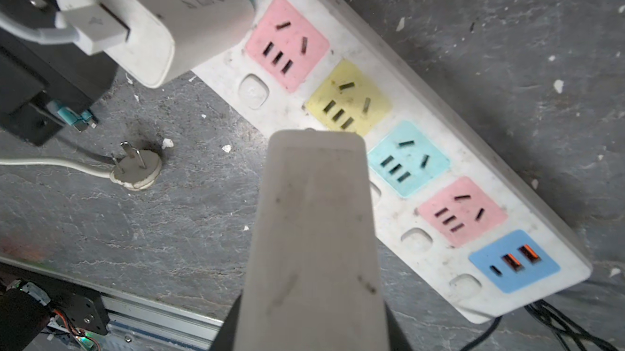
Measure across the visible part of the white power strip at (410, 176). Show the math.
Actual size ≈ 21.9 cm
Opposite edges: (255, 23), (536, 300)
Size in pixels = √((536 − 255)² + (300 − 23)²) = 395 px
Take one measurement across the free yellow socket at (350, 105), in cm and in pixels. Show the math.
Actual size ≈ 3.5 cm
Opposite edges: (323, 80), (373, 126)
Size in pixels = √((373 − 323)² + (126 − 80)²) = 68 px
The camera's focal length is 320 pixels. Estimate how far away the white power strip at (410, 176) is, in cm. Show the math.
Distance from the camera = focal length × actual size ÷ size in pixels = 320 × 21.9 ÷ 395 = 17.7 cm
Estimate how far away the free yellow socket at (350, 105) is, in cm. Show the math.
Distance from the camera = focal length × actual size ÷ size in pixels = 320 × 3.5 ÷ 68 = 16.5 cm
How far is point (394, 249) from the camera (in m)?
0.199
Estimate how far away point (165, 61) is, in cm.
11.6
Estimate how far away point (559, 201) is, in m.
0.187
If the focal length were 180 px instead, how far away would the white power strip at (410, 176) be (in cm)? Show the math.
Distance from the camera = focal length × actual size ÷ size in pixels = 180 × 21.9 ÷ 395 = 10.0 cm
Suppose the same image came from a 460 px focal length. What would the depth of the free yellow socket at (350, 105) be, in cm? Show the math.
Distance from the camera = focal length × actual size ÷ size in pixels = 460 × 3.5 ÷ 68 = 23.7 cm
